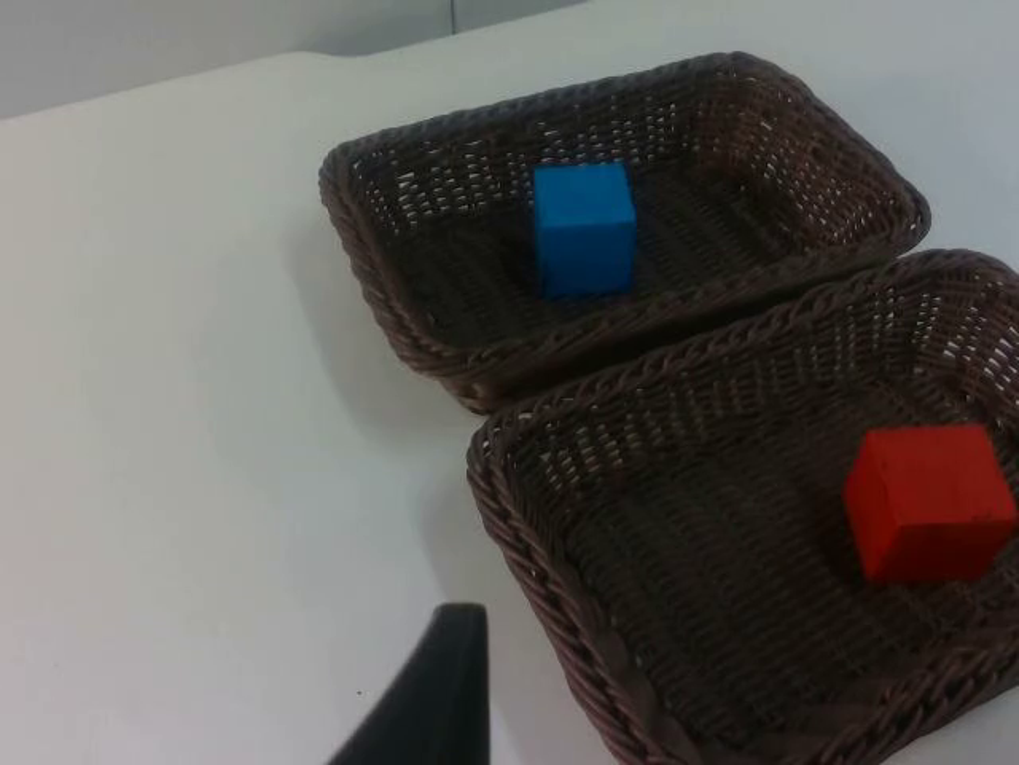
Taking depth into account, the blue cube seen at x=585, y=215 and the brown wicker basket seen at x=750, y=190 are 15.0 cm apart.
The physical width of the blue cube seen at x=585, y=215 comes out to 5.1 cm.
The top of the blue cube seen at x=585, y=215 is 6.8 cm above the table.
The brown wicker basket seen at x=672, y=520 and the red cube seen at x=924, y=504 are 10.8 cm apart.
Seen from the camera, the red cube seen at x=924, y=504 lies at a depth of 40.0 cm.
